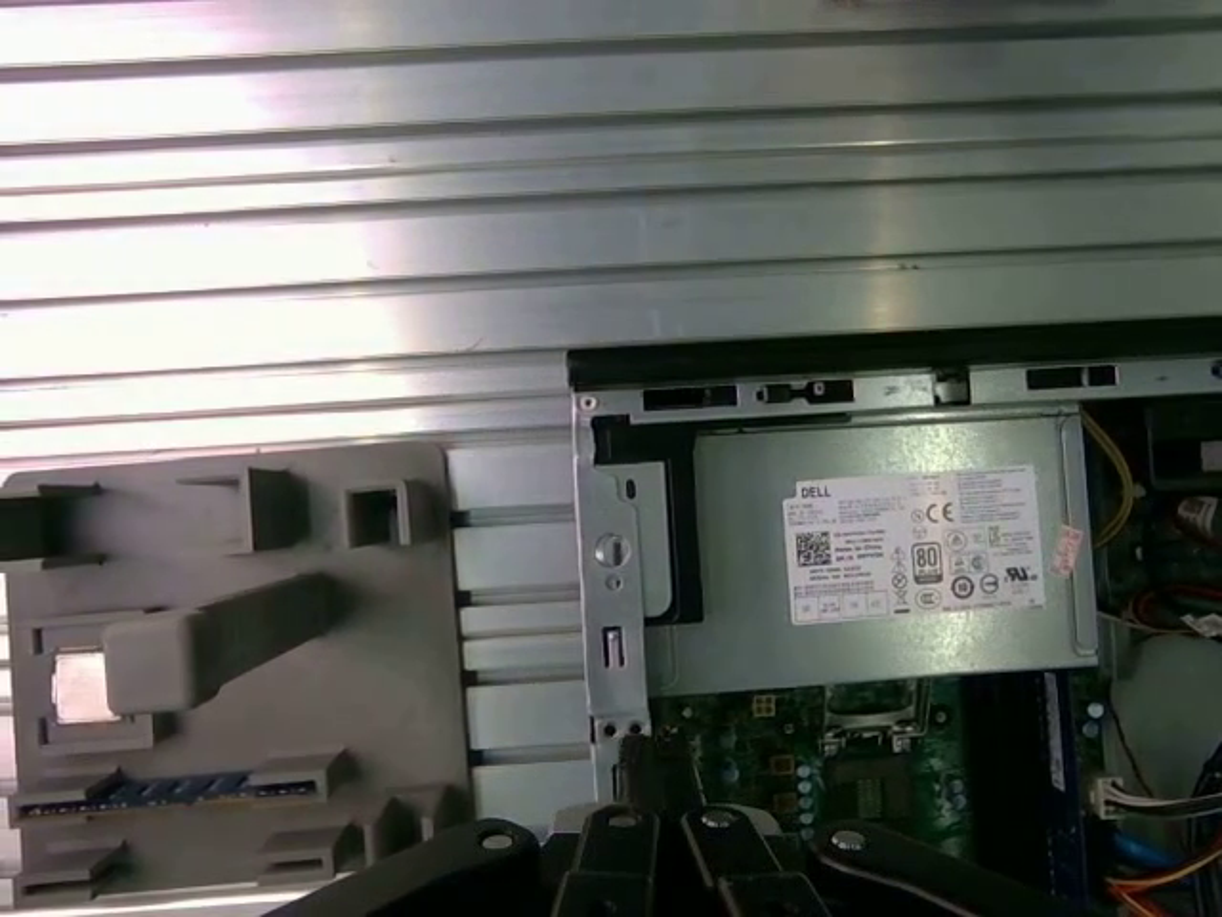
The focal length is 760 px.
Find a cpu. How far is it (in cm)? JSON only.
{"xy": [77, 682], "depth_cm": 35.3}
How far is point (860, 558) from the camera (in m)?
0.225
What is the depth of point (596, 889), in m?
0.088
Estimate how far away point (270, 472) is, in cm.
35.4
